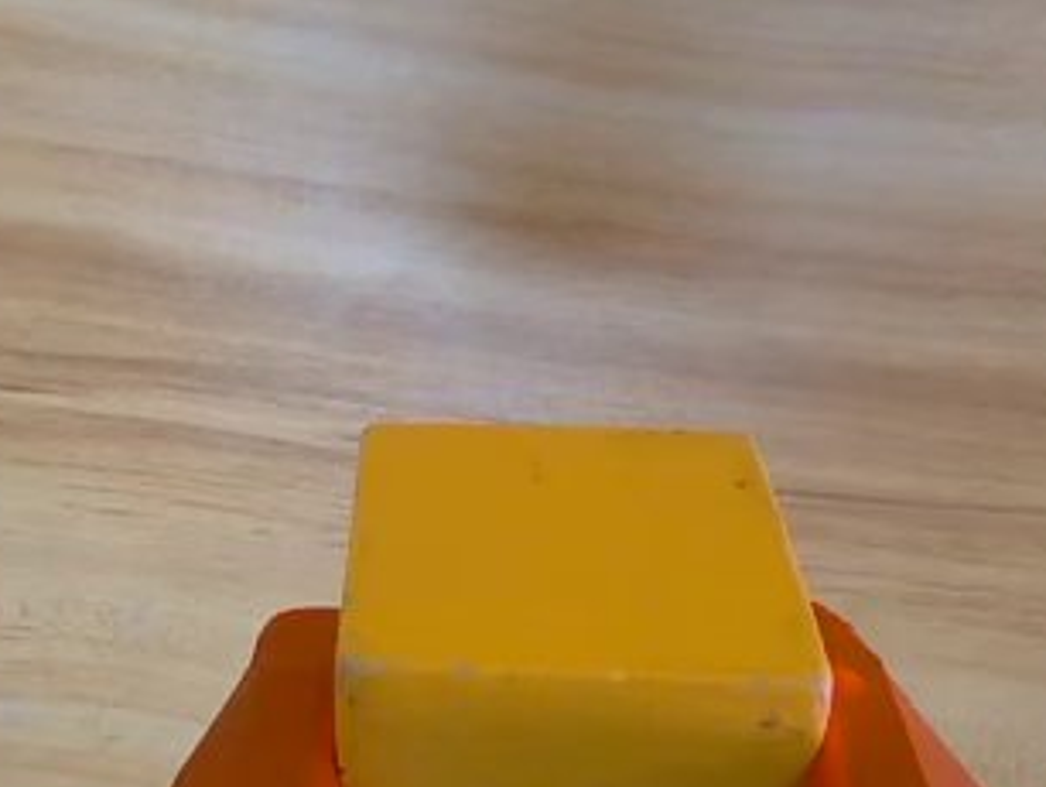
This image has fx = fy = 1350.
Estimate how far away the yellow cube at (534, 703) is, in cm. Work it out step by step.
Physical size ≈ 4.4 cm
Edge pixels: (335, 697), (830, 712)
Size in pixels = √((830 − 335)² + (712 − 697)²) = 495 px
Depth = focal length × physical size / size in pixels = 1350 × 4.4 / 495 = 12.0 cm
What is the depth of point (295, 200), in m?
0.217
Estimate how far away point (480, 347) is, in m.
0.228
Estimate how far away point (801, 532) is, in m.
0.242
